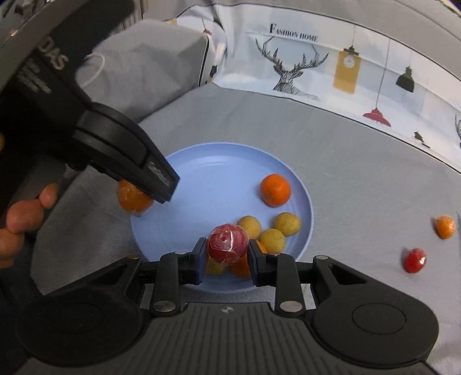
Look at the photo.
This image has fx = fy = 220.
[request] Compared with the bare orange at x=275, y=189, is the plastic-wrapped red fruit at x=228, y=244 farther from the camera or closer to it?
[reply] Closer
[request] Is the plastic-wrapped red fruit at x=228, y=244 wider than 0.014 m in width? (Y/N)
[reply] Y
